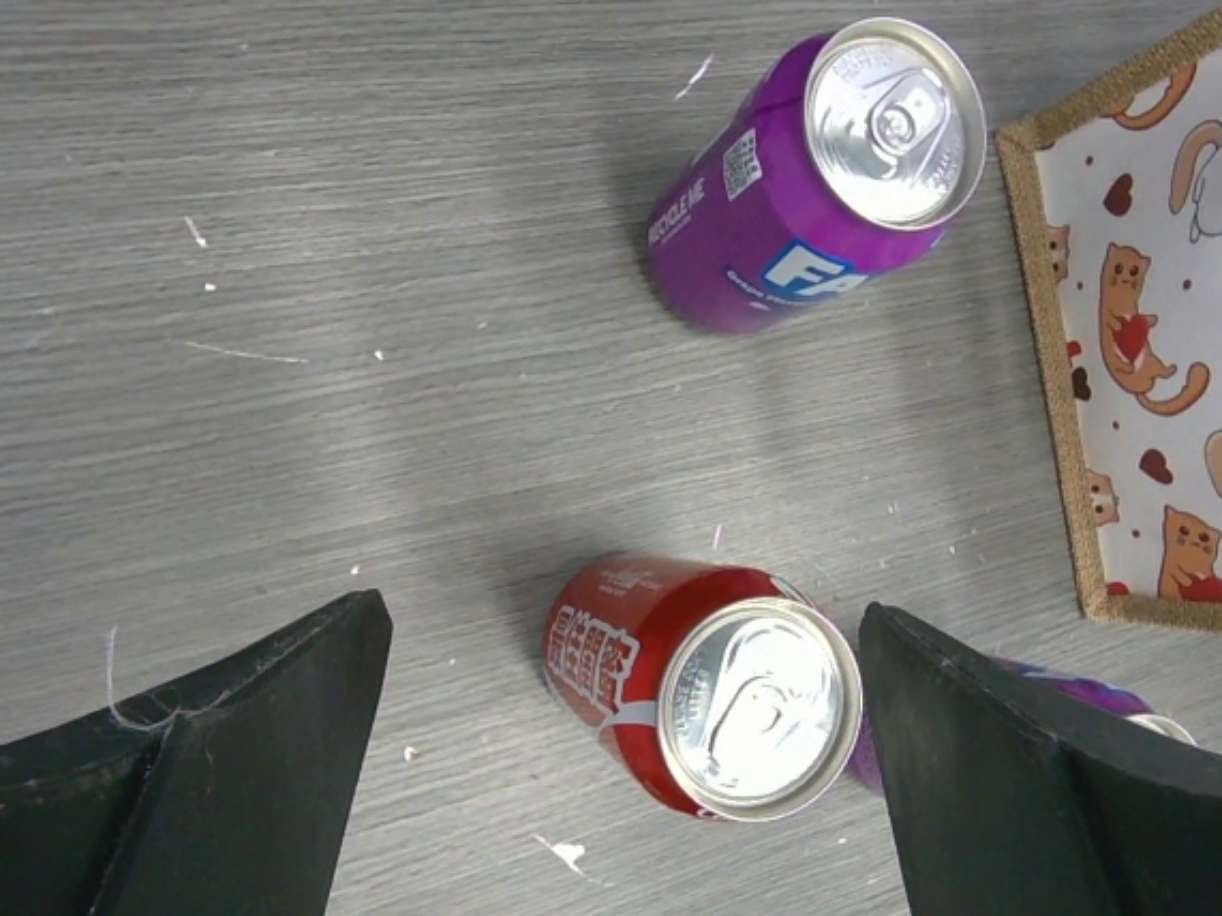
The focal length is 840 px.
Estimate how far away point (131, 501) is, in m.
0.261
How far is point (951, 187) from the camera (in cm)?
21.9
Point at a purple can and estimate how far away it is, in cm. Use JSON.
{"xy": [844, 165], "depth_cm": 20.8}
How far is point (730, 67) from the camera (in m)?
0.320
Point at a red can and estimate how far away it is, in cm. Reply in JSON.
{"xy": [707, 673], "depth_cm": 19.2}
